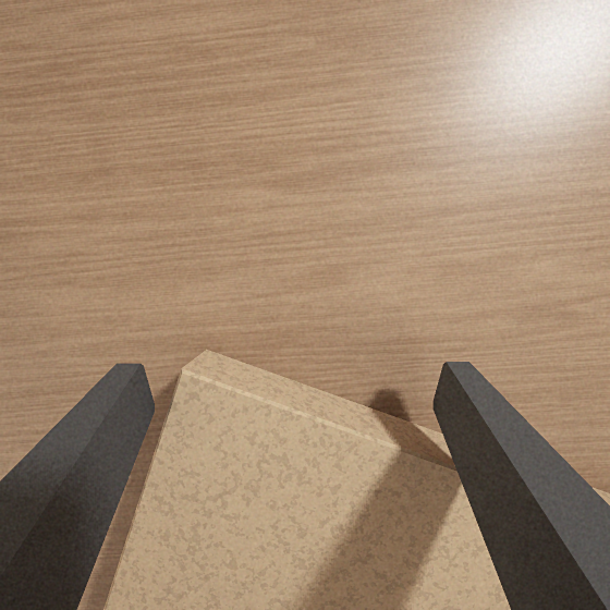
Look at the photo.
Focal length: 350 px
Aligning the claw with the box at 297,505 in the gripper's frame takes 0.000 meters right and 0.027 meters down.
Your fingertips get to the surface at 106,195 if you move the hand 0.060 meters left, 0.042 meters up and 0.043 meters forward.
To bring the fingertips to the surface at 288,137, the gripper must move 0.001 meters left, 0.058 meters up and 0.046 meters forward.
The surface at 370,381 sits 0.030 meters from the gripper's fingertips.
